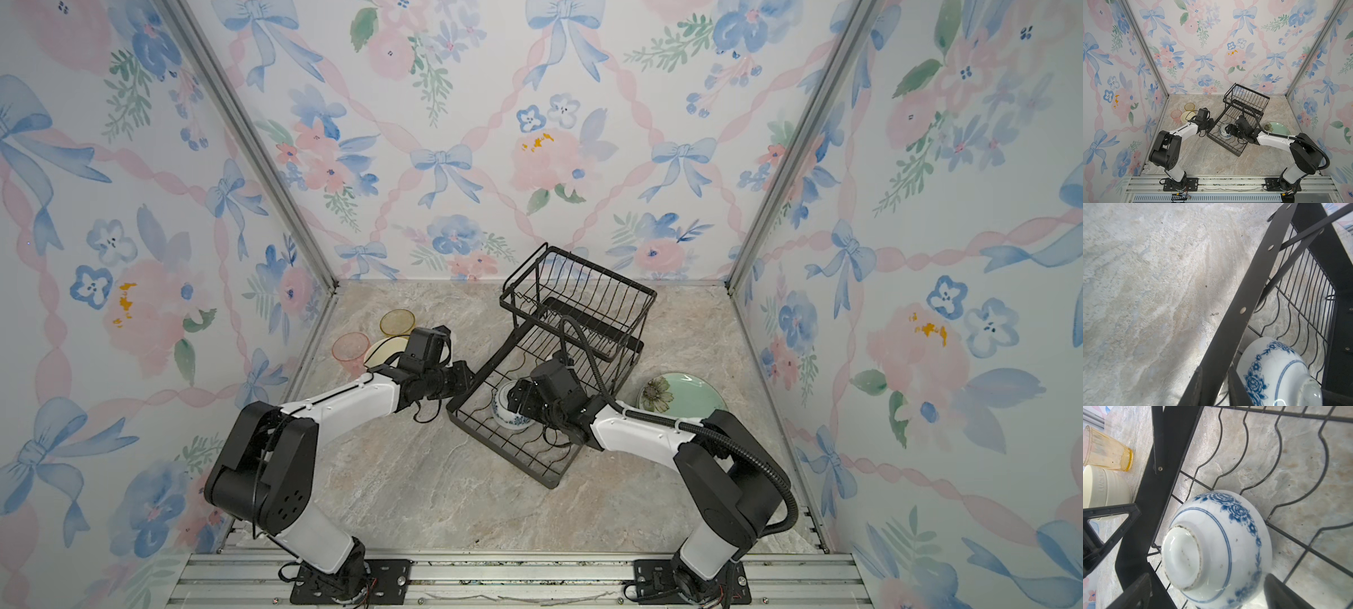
1. How much does the wrist need to advance for the fingertips to be even with the yellow tumbler at column 1105, row 450 (cm)? Round it. Tell me briefly.
26cm in the pointing direction.
2. For the yellow tumbler at column 1105, row 450, give the up-or-down offset from the gripper's boresight in the wrist image. Use cm. Round it. Tell me briefly.
Move 6cm up.
3. Does the cream bowl at column 1103, row 491 lie closer than 16cm to the tips of the claw? Write 1 for yes and 0 for no.
0
4. How far should you strafe to line up with the yellow tumbler at column 1105, row 450 (cm)? Round it. Tell me briefly.
Best guess: 22cm to the left.
